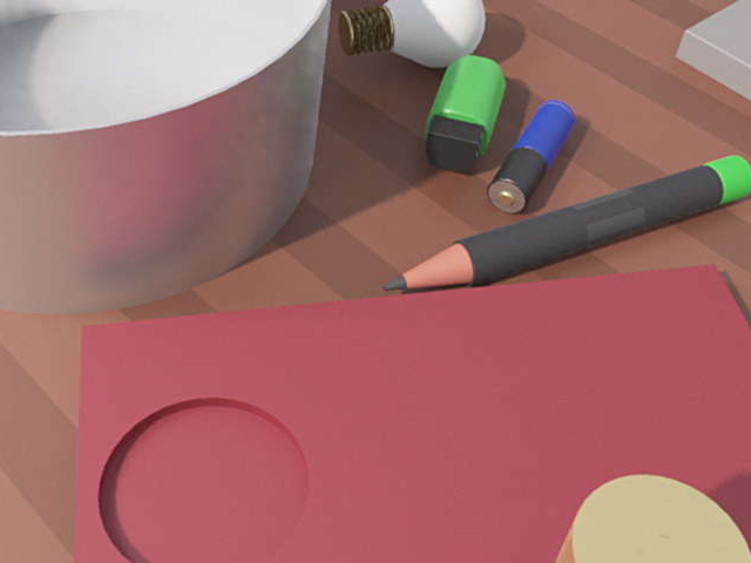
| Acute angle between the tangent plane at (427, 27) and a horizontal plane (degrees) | 67° |
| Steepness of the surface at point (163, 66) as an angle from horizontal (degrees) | 0° |
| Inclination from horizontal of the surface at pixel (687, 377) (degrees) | 0° |
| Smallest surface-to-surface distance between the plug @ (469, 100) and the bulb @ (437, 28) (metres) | 0.005m |
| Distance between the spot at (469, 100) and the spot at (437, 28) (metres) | 0.038m |
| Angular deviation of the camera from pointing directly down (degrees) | 42° |
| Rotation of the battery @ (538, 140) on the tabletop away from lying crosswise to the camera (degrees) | 63° |
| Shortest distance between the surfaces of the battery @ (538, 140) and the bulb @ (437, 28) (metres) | 0.037m |
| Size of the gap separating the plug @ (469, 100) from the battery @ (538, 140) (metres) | 0.008m |
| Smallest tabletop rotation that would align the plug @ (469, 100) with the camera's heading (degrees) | 12° |
